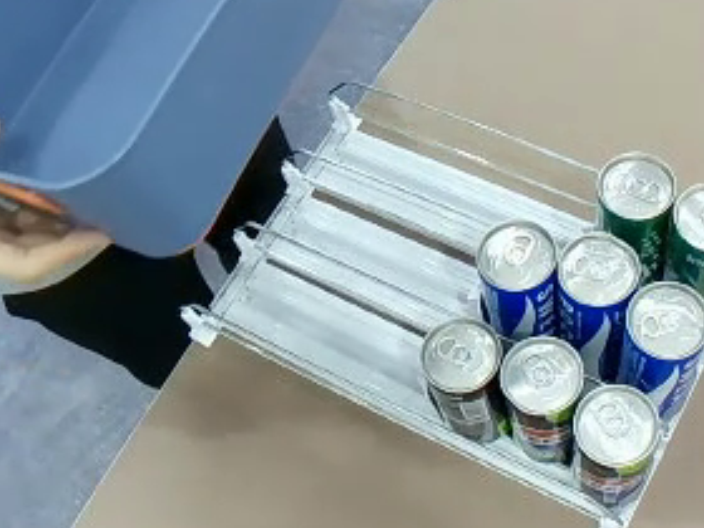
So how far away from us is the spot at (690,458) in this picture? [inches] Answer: 24.1
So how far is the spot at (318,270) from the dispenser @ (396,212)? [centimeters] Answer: 8.1
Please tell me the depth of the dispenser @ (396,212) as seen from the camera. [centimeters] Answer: 75.3
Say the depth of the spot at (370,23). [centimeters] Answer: 209.0
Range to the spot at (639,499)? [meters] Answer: 0.594
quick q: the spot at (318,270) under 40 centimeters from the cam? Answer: No
